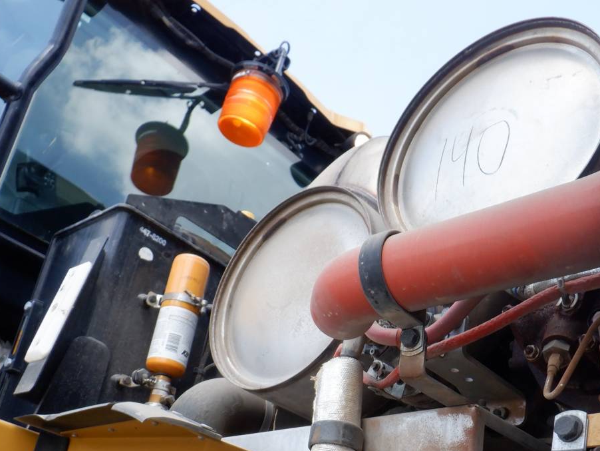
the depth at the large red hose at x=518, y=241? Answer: about 5.2 feet
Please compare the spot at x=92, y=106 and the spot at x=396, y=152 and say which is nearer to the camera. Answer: the spot at x=396, y=152
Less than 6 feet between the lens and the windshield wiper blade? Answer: no
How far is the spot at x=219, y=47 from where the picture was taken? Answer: about 12.1 feet
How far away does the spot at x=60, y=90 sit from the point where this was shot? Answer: about 10.9 feet
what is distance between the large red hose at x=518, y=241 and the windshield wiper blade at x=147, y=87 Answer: about 7.4 feet
